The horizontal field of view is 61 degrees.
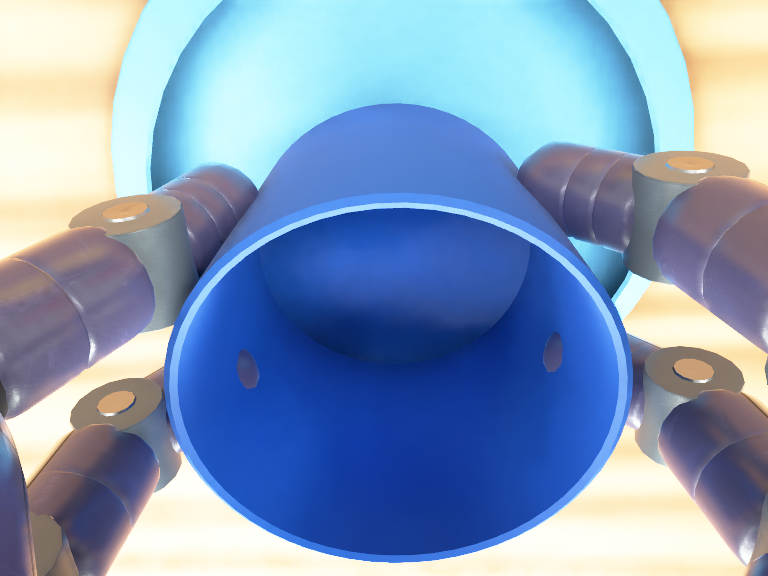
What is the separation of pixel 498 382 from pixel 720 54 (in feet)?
0.38

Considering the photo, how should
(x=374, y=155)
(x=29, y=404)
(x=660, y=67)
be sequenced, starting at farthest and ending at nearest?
(x=660, y=67) → (x=374, y=155) → (x=29, y=404)

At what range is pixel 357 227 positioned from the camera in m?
0.18

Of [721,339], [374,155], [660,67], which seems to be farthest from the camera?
[721,339]

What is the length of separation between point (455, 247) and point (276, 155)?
0.07 meters

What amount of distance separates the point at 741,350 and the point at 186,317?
8.18 inches

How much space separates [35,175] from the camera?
20.9 cm

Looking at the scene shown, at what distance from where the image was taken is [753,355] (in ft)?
0.79

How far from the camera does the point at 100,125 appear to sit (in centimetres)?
20.1

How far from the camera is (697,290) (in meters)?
0.10

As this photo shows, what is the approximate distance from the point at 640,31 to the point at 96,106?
0.16m

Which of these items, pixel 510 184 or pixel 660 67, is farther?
pixel 660 67

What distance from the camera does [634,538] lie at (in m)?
0.28

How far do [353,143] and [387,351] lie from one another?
3.17 inches

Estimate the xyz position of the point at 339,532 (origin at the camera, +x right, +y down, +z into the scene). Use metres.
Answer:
(-0.010, 0.055, 0.147)

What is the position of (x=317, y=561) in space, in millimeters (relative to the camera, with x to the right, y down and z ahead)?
(-30, 123, 294)

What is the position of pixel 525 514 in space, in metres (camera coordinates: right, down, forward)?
(0.031, 0.049, 0.141)

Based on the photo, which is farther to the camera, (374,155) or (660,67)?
(660,67)

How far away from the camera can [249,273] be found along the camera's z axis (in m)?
0.17

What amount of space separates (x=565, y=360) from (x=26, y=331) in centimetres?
11.0

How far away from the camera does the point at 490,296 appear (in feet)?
0.62

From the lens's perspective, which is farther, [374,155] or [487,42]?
[487,42]

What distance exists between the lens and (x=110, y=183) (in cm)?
21.0
